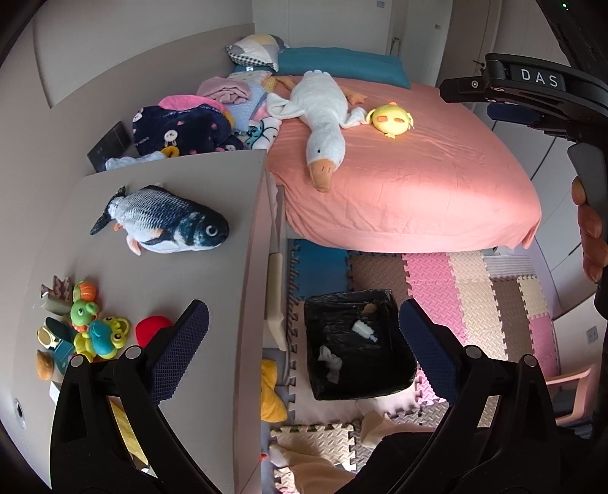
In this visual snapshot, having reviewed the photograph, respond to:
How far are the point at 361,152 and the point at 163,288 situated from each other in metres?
0.832

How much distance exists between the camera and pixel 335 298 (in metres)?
0.782

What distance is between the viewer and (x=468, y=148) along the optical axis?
0.971 m

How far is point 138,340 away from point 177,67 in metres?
1.078

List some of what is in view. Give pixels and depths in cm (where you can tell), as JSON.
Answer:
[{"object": "beige desk", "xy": [213, 289], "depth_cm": 23.4}, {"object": "plush goose", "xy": [323, 114], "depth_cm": 83.6}, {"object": "yellow chick", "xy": [391, 120], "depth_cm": 90.6}, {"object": "pink bed", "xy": [410, 182], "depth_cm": 80.3}, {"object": "plush fish", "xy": [163, 220], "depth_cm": 22.5}, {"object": "black-lined trash bin", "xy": [395, 380]}]

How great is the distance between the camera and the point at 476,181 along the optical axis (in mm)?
822

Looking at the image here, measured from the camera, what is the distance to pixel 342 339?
86.0 cm

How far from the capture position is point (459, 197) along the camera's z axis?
0.816 meters

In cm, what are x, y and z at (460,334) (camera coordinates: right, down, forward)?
(73.4, 43.6, 86.8)

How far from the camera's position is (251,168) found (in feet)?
1.147

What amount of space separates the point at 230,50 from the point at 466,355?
189.2 centimetres

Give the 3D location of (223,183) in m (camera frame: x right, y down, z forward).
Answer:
(-0.123, -0.087, 0.328)

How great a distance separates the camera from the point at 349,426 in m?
0.667

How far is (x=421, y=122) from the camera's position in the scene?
108.2cm

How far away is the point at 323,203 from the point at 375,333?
55.4 cm

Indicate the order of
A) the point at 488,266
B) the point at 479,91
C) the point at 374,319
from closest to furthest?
the point at 479,91 < the point at 374,319 < the point at 488,266

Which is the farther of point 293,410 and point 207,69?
point 207,69

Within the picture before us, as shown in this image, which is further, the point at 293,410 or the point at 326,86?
the point at 326,86
